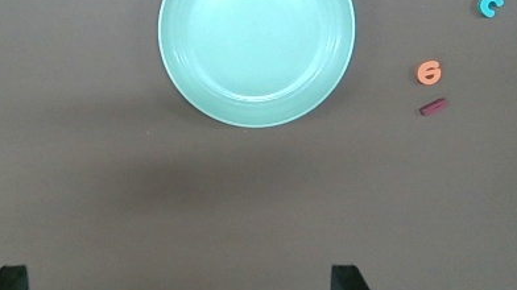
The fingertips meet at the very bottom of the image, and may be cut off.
* **the green plate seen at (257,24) depth:** 532 millimetres
* **the green plate lateral side relative to the gripper:** Right
